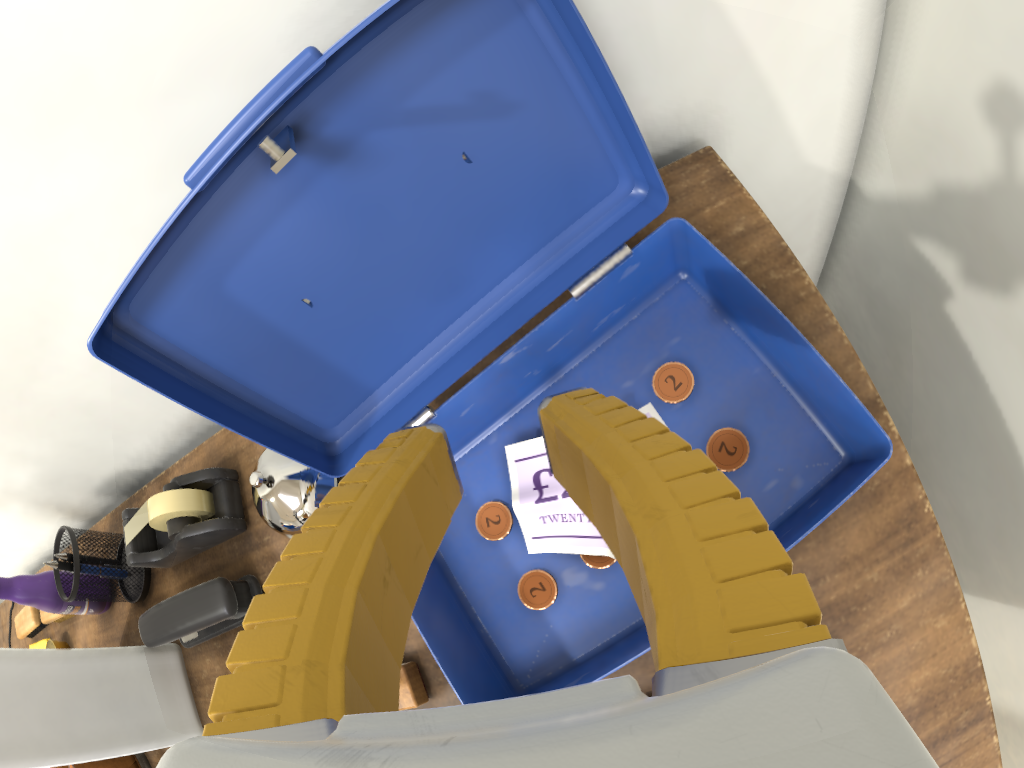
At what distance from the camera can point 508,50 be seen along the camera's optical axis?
0.191 meters

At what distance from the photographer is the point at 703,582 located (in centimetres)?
6.9

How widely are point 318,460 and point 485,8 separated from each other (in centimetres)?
25.3

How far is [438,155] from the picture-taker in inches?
8.43

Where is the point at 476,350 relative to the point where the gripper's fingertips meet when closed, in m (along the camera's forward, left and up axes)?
(0.112, 0.015, 0.041)

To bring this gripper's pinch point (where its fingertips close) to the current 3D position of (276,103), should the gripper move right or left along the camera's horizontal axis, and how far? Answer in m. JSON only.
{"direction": "left", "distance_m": 0.079}

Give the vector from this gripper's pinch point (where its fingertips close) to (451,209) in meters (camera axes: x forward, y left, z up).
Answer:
(0.069, 0.025, 0.107)

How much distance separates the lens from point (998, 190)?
230 millimetres

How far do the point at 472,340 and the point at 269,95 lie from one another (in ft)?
0.559

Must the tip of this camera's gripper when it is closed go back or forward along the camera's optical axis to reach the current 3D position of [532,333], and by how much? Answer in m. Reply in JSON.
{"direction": "forward", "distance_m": 0.106}

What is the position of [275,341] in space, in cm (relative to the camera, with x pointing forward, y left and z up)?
(24.1, 12.1, 2.2)

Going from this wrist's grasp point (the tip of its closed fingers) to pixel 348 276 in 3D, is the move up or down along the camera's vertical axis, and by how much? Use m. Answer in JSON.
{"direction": "up", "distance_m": 0.075}

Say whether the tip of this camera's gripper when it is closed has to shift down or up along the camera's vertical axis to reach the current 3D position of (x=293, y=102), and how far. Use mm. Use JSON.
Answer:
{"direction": "up", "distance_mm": 135}

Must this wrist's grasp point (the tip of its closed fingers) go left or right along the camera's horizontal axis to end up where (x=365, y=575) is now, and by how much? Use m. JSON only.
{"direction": "left", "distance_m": 0.026}

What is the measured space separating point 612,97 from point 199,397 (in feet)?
0.812

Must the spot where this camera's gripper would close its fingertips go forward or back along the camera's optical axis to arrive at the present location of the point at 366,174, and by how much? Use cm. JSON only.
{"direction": "forward", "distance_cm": 3.9}

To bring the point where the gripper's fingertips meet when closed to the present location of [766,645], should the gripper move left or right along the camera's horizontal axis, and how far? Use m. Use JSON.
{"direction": "right", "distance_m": 0.037}

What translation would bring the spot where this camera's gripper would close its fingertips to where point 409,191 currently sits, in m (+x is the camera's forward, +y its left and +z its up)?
(0.054, 0.043, 0.111)

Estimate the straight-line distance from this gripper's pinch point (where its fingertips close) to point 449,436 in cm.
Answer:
14.5

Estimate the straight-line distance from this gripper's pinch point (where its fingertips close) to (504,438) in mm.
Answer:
150
